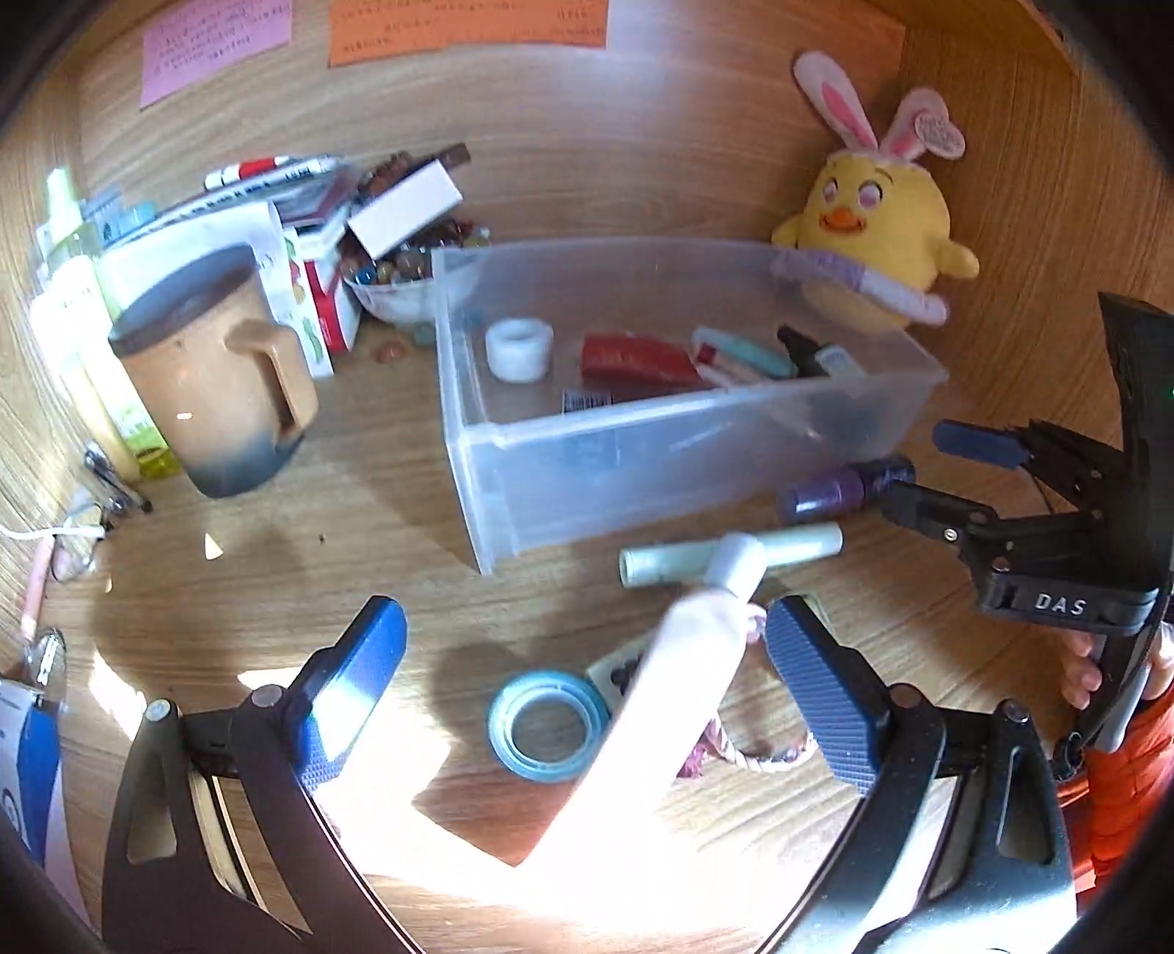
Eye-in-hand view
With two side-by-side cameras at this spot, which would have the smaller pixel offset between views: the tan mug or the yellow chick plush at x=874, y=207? The yellow chick plush.
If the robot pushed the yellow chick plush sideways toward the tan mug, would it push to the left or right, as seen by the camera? Left.
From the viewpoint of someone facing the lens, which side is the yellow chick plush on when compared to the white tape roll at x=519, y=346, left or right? Left.
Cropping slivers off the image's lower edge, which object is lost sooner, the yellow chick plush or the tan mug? The tan mug.
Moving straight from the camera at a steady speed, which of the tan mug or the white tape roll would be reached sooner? The tan mug.
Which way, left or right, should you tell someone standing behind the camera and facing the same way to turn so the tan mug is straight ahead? Left.
